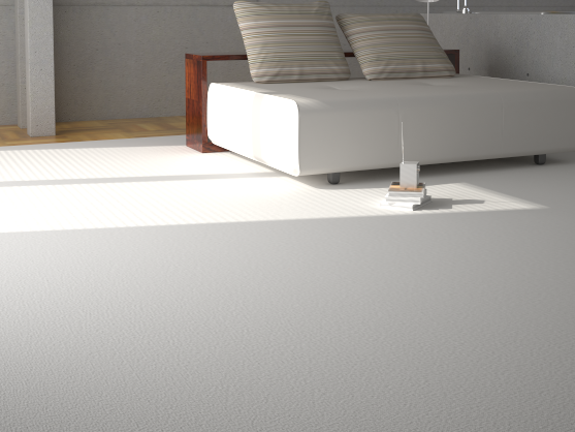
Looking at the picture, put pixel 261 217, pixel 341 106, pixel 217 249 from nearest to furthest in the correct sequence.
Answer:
pixel 217 249
pixel 261 217
pixel 341 106

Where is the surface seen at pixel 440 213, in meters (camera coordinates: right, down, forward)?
(0.79, -0.01, 4.72)

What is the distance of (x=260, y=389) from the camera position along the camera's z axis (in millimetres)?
2632

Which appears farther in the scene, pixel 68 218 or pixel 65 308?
pixel 68 218

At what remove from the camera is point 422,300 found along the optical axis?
336 cm

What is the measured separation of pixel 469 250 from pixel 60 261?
1.74 metres

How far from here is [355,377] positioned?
2.69 meters

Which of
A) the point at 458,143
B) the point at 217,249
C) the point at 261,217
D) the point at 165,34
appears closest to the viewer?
the point at 217,249

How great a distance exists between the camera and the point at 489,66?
7982mm

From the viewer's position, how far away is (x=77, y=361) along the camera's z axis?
9.36 feet

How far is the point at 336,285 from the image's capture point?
3545 millimetres

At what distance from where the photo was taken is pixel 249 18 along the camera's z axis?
660cm

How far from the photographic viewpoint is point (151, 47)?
8829mm

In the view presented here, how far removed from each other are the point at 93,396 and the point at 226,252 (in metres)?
1.48

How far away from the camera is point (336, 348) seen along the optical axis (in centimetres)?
291

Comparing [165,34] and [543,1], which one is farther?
[543,1]

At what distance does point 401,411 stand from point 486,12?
6.30 m

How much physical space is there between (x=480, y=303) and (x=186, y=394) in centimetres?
121

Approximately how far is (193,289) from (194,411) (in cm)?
105

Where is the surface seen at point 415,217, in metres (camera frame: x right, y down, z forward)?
(0.65, 0.01, 4.64)

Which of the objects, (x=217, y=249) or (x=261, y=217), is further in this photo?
(x=261, y=217)

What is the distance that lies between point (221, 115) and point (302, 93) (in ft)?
2.80

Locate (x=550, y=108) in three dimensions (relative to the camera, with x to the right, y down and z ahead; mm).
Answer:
(1745, -706, 5947)
